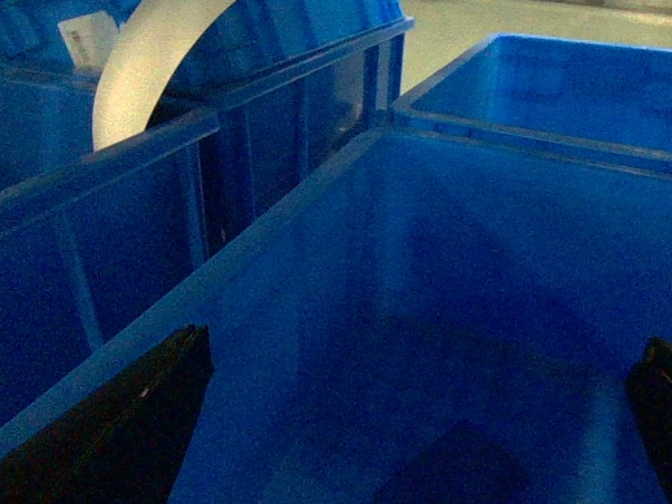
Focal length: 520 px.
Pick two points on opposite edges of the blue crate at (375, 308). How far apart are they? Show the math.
Actual size ~ 22.6 cm
Edge pixels: (375, 132), (375, 491)
Size in pixels = 491 - 132 = 359 px
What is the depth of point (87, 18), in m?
0.456
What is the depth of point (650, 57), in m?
0.644
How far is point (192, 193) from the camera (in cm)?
37.6
